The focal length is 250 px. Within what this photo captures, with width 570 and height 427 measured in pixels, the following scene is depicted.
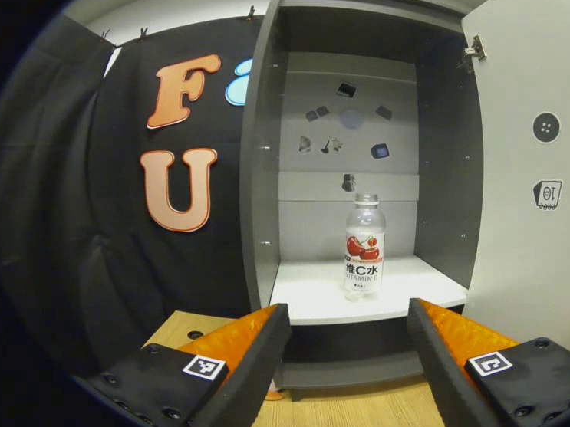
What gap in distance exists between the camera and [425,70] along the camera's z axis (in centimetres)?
45.5

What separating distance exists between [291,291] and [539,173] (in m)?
0.452

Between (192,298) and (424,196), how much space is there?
3.024ft

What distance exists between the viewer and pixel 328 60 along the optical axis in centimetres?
54.1

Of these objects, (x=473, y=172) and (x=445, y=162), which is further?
(x=445, y=162)

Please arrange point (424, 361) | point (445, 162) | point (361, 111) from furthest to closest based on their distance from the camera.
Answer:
1. point (361, 111)
2. point (445, 162)
3. point (424, 361)

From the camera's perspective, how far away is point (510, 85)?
7.20 inches

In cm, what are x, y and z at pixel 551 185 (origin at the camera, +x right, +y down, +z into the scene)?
(29.7, -3.0, 15.0)

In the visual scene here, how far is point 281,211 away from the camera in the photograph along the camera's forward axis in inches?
23.60

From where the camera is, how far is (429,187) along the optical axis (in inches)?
19.91

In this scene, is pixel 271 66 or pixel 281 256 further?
pixel 281 256

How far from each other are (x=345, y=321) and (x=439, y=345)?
0.898 feet

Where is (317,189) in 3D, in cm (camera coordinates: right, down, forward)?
(7.9, -6.5, 58.5)

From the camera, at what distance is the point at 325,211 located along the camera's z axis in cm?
59.1

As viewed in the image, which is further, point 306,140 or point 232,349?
point 306,140

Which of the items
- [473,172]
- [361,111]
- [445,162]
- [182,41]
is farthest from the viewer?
[182,41]

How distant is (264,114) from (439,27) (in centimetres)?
39.6

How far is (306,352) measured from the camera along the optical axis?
48.0 centimetres

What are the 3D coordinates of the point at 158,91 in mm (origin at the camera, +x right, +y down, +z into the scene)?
(-554, -525, 784)

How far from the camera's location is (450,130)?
0.391m

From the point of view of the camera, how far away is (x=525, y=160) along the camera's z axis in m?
0.192

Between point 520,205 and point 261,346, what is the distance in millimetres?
342

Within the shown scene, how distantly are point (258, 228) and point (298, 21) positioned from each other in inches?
17.64
